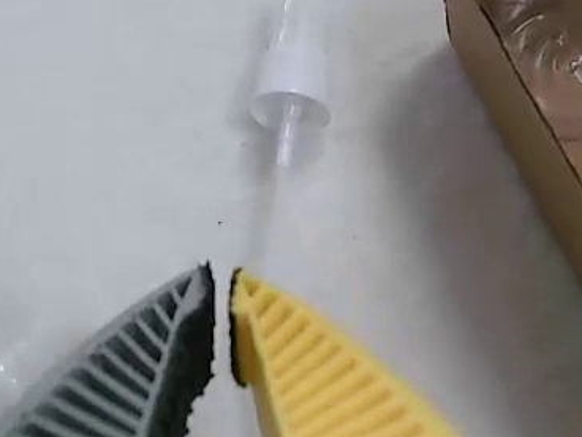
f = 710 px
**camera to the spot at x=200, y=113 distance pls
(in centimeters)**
22.7 cm.

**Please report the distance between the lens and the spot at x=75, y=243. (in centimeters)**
21.9 cm.

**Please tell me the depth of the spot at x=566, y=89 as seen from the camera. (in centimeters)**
19.8 cm.

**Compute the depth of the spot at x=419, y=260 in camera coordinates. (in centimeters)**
19.4 cm.

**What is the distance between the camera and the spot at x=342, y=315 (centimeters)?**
19.3 cm.

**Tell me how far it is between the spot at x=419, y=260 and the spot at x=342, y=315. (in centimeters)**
2.6 cm.

